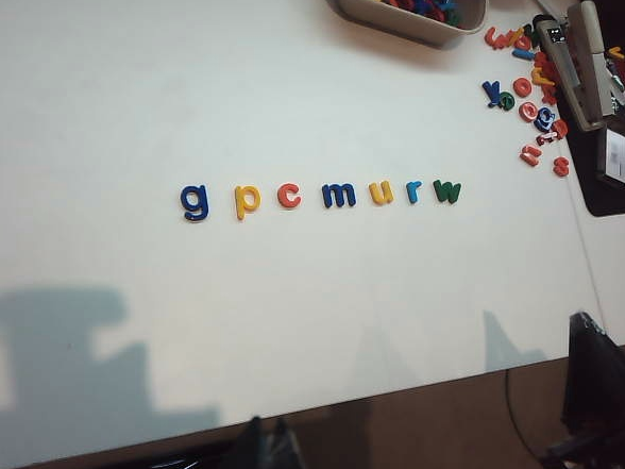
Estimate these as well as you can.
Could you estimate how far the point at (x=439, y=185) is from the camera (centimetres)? That's 53.7 cm.
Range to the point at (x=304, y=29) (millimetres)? The camera is 533 mm from the point at (x=304, y=29).
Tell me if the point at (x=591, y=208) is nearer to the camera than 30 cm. nope
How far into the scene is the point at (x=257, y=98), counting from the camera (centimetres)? Around 49.3 cm.
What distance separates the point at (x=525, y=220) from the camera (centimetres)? It's about 57.2 cm away.
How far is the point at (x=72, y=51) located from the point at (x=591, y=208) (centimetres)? About 60.7 cm apart.
